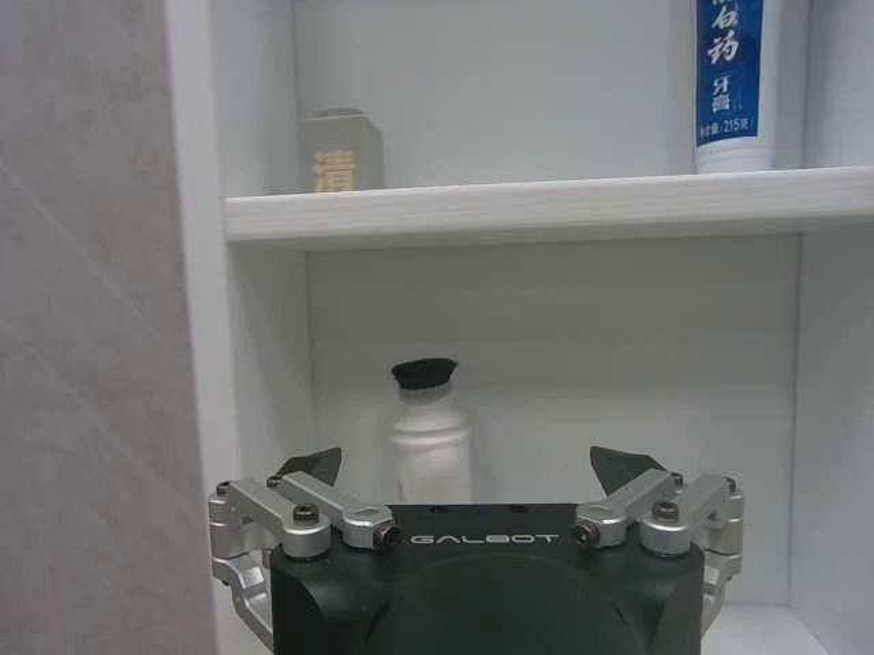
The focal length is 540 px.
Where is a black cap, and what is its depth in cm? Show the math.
Pixel: (419, 374)
Edge pixels: (395, 377), (454, 371)
Size in pixels = sqrt((454 - 395)^2 + (377 - 371)^2) = 59 px
Physical size ≈ 2.8 cm
Depth = focal length * physical size / size in pixels = 540 * 2.8 / 59 = 25.6 cm
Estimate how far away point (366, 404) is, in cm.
31.2
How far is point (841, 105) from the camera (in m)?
0.242
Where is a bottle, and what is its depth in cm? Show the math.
Pixel: (429, 429)
Edge pixels: (392, 432), (470, 431)
Size in pixels = sqrt((470 - 392)^2 + (432 - 431)^2) = 78 px
Physical size ≈ 3.9 cm
Depth = focal length * physical size / size in pixels = 540 * 3.9 / 78 = 27.0 cm
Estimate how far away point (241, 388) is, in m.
0.224
